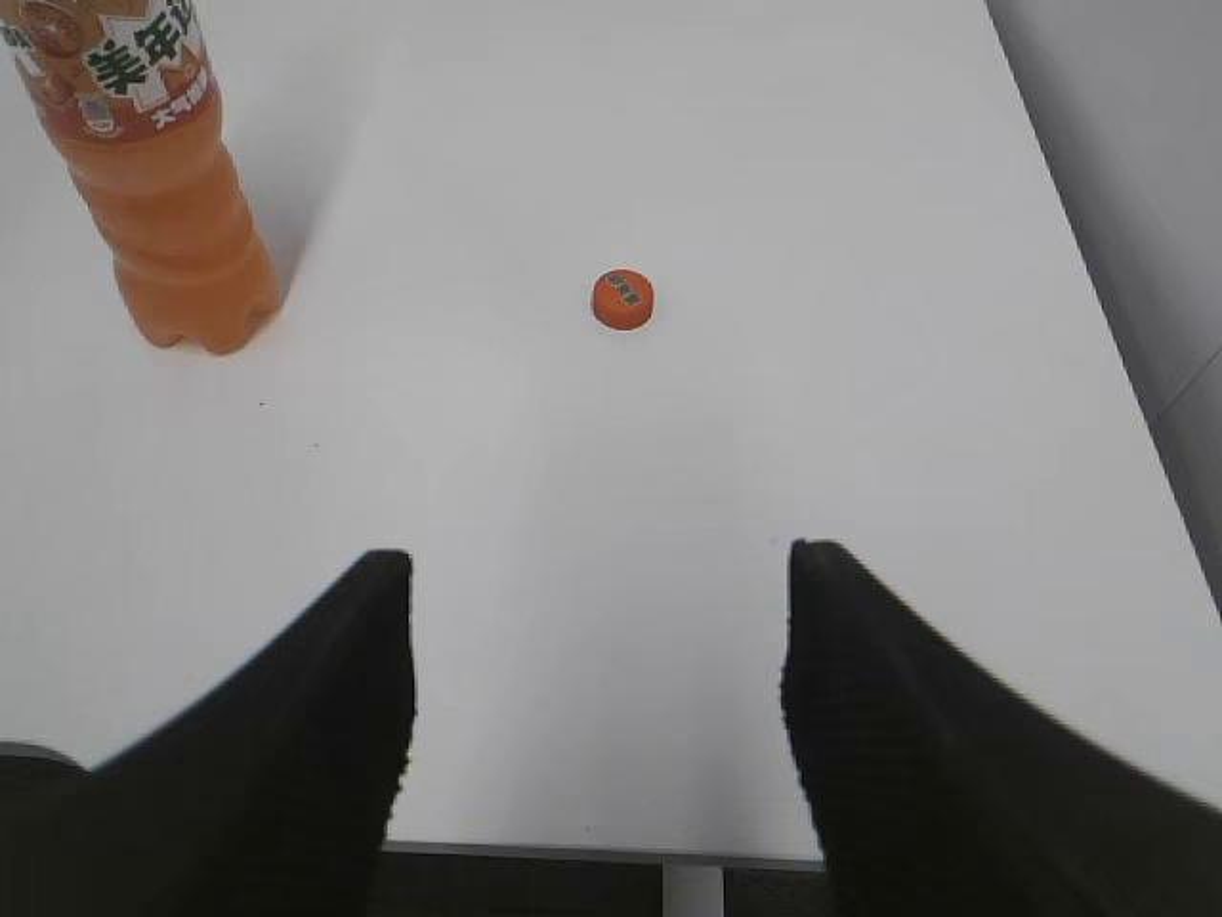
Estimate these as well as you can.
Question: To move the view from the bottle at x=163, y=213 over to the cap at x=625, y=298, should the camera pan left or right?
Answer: right

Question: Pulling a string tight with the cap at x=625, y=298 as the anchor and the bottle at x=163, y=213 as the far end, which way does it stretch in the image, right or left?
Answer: left

